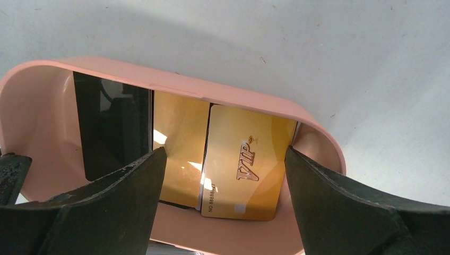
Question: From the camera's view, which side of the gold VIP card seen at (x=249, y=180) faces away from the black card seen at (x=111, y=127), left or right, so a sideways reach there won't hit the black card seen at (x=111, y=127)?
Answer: right

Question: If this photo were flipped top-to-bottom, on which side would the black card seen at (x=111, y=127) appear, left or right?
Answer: left

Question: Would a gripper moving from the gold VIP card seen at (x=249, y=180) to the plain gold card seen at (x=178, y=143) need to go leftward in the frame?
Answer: yes

